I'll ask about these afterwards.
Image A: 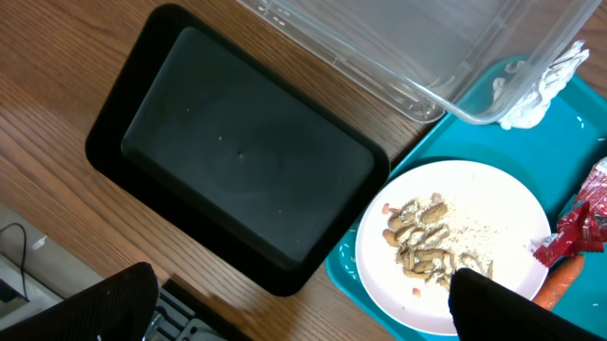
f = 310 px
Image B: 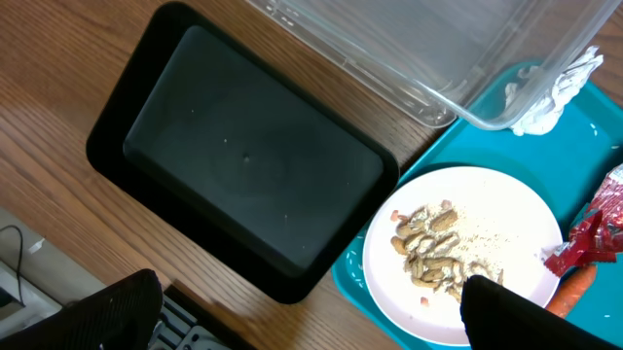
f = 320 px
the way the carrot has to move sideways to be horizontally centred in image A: left.
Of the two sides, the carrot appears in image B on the right.
